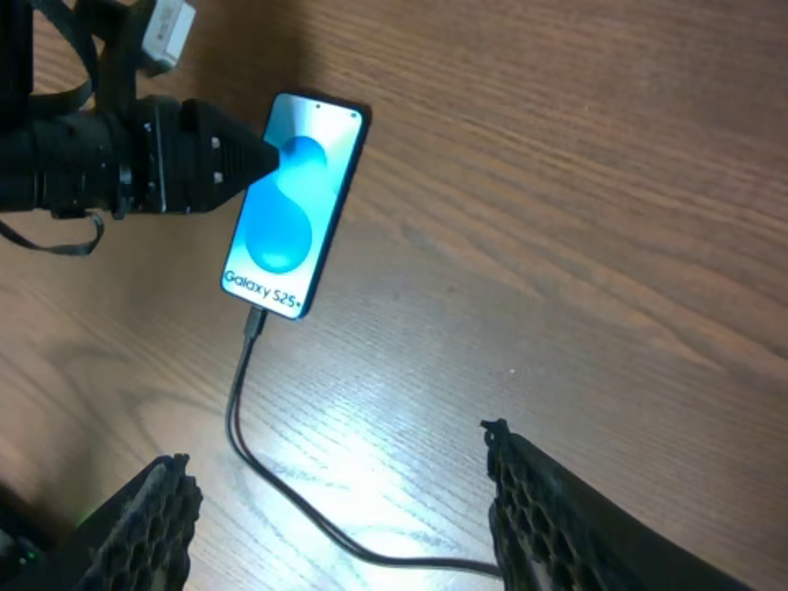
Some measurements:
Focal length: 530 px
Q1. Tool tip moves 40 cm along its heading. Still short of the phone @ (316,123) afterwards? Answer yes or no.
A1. no

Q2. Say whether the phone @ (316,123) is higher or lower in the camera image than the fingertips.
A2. higher

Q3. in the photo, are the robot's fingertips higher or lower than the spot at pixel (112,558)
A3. higher

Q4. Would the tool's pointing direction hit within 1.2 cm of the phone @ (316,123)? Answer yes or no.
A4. no

